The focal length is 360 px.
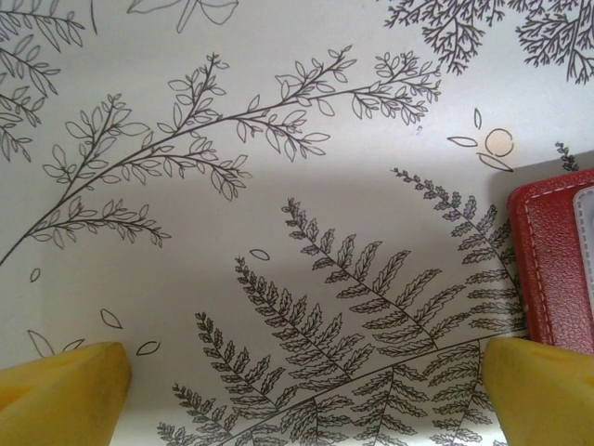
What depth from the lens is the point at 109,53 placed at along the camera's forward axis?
0.288 ft

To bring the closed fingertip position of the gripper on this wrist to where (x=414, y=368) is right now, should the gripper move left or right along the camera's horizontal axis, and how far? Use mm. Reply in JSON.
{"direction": "right", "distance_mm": 29}

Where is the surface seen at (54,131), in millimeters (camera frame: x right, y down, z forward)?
(-61, -23, 89)

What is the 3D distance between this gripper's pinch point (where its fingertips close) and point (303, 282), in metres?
0.019

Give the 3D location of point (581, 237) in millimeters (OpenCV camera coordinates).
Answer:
(71, 3, 91)

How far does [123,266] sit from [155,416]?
0.042 m

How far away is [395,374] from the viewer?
98 millimetres

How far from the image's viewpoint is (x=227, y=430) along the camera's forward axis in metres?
0.098

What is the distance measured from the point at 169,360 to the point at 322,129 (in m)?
0.073

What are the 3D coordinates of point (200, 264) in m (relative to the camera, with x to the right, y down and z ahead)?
(-0.026, 0.011, 0.094)

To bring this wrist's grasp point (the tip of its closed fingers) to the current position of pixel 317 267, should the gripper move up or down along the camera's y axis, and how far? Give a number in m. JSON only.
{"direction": "up", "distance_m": 0.023}

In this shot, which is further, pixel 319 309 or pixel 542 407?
pixel 319 309

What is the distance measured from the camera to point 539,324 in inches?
3.62

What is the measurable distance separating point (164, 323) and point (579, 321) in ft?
0.355

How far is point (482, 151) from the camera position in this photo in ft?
0.304

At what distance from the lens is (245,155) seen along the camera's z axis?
91mm

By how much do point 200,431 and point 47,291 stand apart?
0.055 metres

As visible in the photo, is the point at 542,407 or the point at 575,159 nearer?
the point at 542,407

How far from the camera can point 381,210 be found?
0.307 ft

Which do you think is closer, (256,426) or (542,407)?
(542,407)

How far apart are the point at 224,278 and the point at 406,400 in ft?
0.197

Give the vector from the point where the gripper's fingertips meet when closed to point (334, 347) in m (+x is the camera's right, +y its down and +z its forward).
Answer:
(0.007, -0.001, 0.003)

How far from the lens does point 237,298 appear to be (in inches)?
3.73

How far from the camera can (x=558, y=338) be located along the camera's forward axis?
9.3cm

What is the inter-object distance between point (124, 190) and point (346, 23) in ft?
0.227
